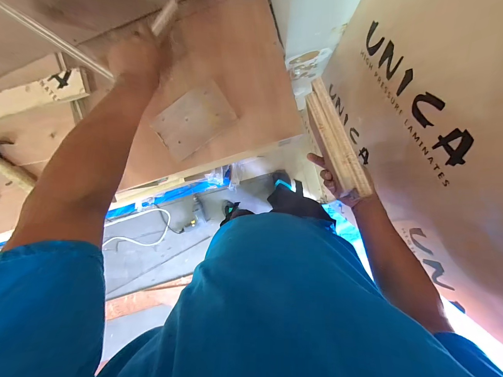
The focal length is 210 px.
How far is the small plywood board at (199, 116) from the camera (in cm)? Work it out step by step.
Endpoints: (162, 142), (224, 96)
True size ≈ 19.9 cm
Apparent size = √((224 − 162)² + (142 − 96)²) = 77 px
Depth = focal length × true size ÷ apparent size = 210 × 19.9 ÷ 77 = 54.3 cm
